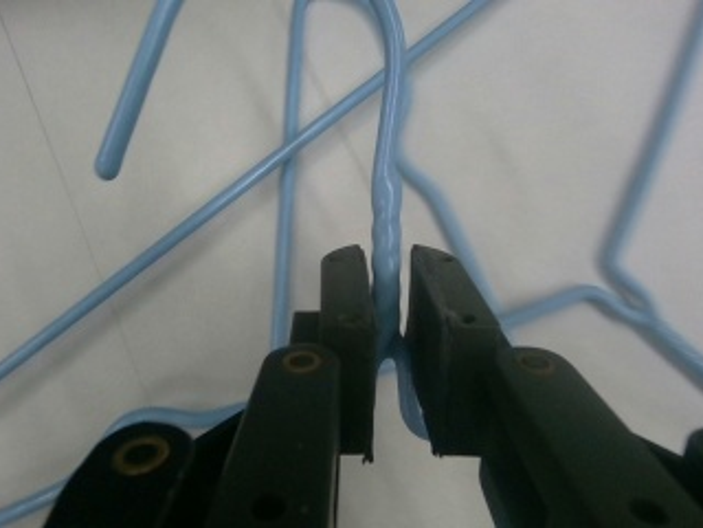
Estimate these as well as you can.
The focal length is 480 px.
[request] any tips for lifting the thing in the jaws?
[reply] lift it slowly and watch that it doesn't snag on the other blue pieces around it.
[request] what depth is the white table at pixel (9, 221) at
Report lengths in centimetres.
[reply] 14.8
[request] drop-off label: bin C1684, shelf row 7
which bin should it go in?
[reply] bin C1684
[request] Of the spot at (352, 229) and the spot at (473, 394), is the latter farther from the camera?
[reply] no
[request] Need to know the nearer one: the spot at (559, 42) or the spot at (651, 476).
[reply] spot at (651, 476)
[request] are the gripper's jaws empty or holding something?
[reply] they're closed around part of a blue, wire-like piece.
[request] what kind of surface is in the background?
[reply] a plain whitish surface with faint lines
